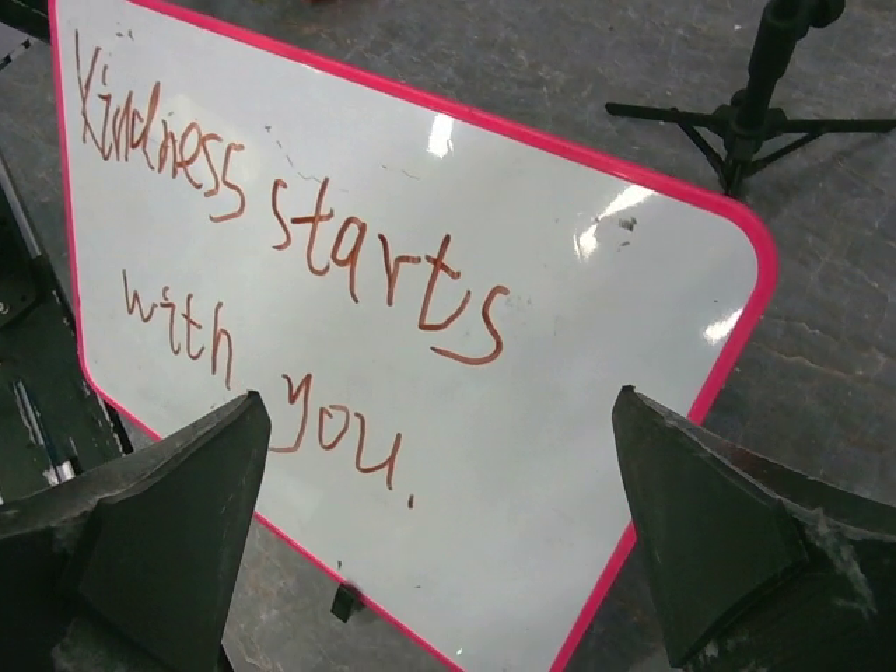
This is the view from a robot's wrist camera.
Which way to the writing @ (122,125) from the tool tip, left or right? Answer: From what I can see, left.
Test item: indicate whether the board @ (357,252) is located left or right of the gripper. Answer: Left!
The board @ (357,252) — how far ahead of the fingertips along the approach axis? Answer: The board @ (357,252): 133 mm.
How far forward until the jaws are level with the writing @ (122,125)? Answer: 239 mm along the approach axis.
